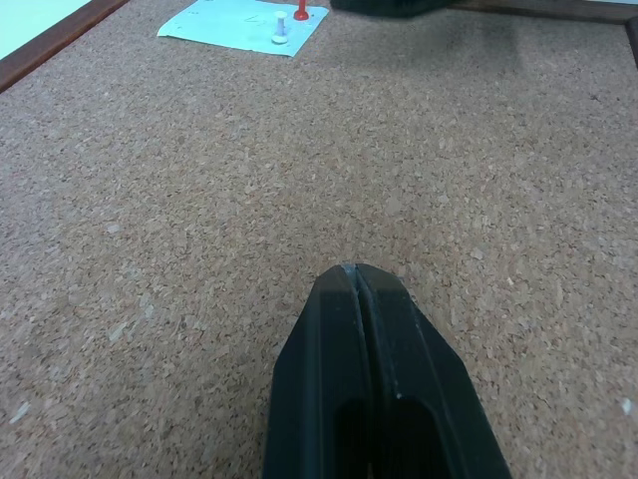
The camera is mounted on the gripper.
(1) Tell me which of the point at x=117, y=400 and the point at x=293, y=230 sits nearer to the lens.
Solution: point at x=117, y=400
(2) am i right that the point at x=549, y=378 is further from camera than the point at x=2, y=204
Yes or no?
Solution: no
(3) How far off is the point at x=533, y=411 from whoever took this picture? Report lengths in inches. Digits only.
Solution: 3.4
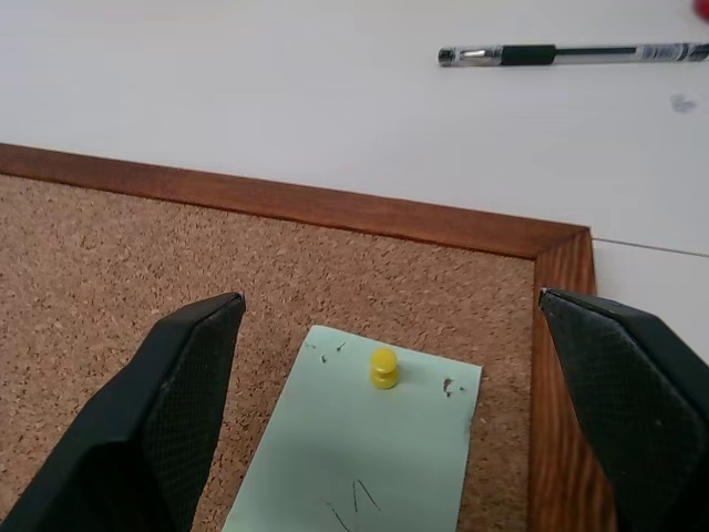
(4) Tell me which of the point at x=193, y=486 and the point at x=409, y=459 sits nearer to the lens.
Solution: point at x=193, y=486
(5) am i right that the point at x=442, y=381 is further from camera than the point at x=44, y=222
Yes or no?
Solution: no
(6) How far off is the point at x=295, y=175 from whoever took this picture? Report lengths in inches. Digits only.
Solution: 7.6
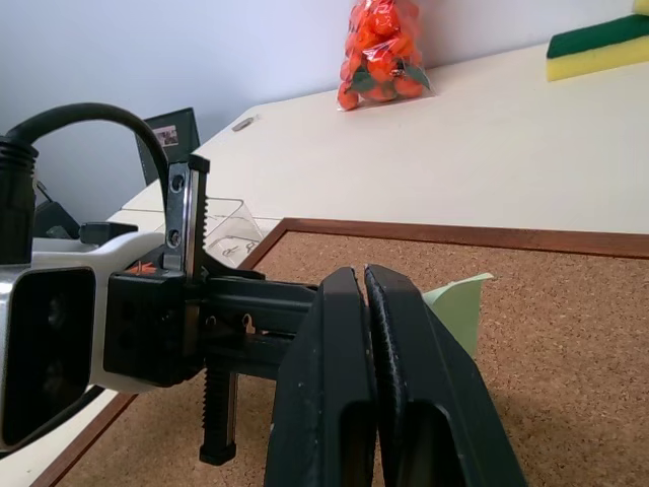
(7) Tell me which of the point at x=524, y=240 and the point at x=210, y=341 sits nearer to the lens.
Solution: point at x=210, y=341
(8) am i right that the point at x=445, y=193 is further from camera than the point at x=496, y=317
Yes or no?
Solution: yes
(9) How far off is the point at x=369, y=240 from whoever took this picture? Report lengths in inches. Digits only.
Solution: 12.6
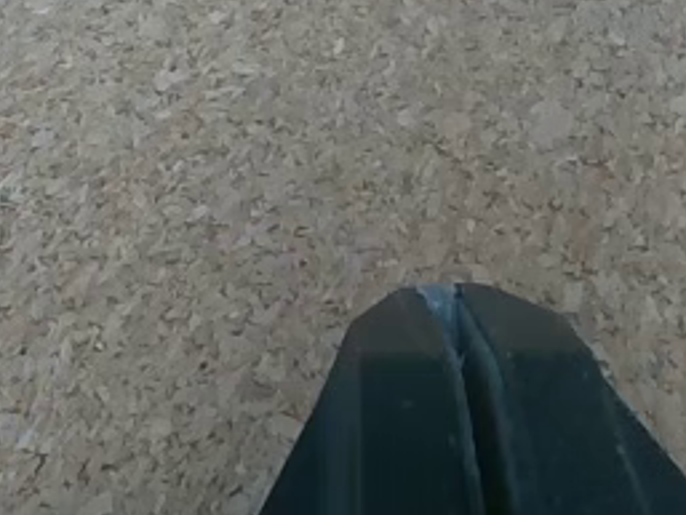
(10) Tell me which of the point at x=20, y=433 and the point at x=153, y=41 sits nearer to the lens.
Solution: point at x=20, y=433
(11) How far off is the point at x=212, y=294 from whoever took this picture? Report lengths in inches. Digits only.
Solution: 4.4
